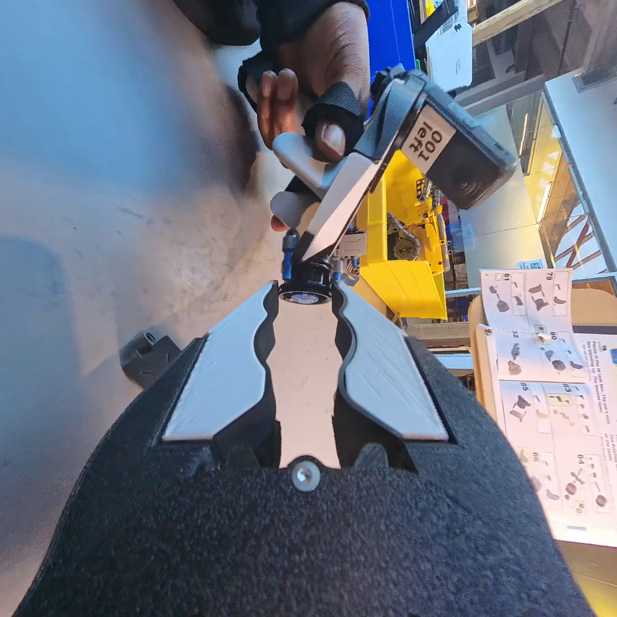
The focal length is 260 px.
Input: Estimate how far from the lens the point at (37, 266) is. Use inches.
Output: 3.8 inches
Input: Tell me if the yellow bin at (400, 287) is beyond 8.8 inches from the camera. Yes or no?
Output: Yes
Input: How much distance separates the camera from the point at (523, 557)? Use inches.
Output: 1.7 inches
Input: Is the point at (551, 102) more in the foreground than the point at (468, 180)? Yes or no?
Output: No
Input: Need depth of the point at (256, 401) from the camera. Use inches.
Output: 2.8 inches
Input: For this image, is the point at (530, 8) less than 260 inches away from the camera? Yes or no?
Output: Yes
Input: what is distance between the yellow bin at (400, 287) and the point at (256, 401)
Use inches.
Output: 15.6 inches
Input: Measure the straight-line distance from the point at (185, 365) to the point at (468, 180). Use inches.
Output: 8.9 inches
